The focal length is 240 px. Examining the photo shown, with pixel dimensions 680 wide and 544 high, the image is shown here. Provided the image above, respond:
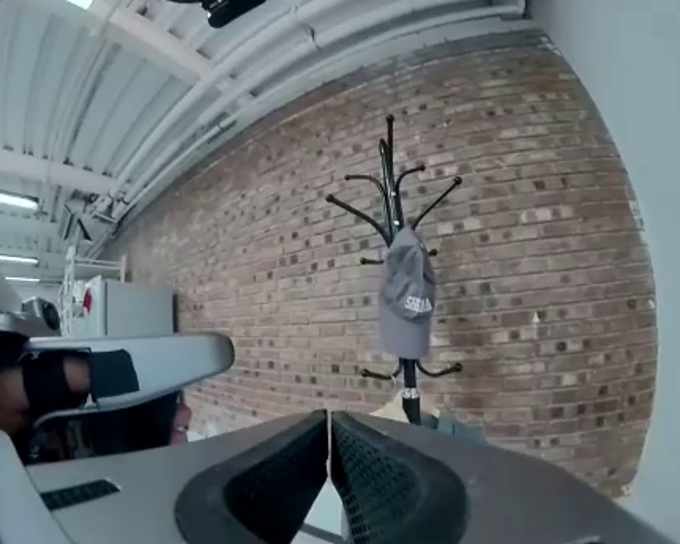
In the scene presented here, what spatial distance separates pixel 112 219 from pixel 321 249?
2.902 meters

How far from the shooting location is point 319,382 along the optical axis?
3.321 feet

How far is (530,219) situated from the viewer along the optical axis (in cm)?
75.1

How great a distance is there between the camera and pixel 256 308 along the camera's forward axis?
123.0 cm

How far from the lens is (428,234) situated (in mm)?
908

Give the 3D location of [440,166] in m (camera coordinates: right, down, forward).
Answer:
(0.418, -0.442, 0.920)

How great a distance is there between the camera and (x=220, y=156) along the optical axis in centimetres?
161.7

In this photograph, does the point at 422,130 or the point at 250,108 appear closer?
the point at 422,130

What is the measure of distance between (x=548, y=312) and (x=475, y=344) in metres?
0.288

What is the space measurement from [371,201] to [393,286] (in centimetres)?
63.6

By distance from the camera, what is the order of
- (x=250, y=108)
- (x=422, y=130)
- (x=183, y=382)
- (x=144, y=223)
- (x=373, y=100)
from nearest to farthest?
(x=183, y=382) → (x=422, y=130) → (x=373, y=100) → (x=250, y=108) → (x=144, y=223)

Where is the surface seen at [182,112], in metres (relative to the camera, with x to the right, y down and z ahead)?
(-0.998, -1.054, 1.219)

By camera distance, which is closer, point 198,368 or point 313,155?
point 198,368

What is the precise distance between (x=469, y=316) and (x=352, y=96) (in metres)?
1.243

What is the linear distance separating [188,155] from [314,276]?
1531mm

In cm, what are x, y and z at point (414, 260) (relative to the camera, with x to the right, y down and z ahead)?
(15.4, -2.4, 48.7)

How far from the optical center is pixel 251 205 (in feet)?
4.451

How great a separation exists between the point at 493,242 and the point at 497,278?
135mm

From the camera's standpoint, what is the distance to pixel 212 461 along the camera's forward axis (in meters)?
0.054

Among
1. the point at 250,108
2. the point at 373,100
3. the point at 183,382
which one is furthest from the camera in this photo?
the point at 250,108

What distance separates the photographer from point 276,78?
3.902 feet

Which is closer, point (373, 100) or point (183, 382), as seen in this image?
point (183, 382)

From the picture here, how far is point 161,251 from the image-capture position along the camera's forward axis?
1.840 m
